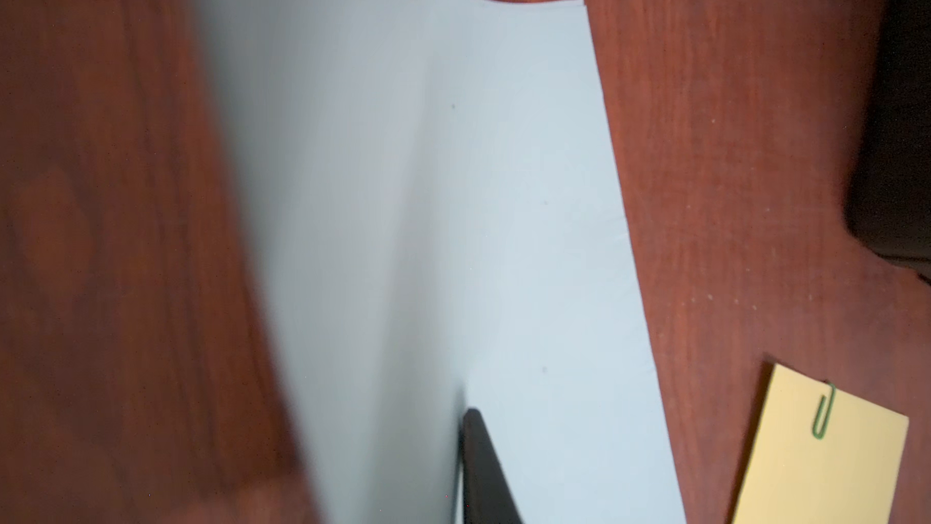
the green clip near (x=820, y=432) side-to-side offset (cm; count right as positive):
19
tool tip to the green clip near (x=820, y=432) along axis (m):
0.05
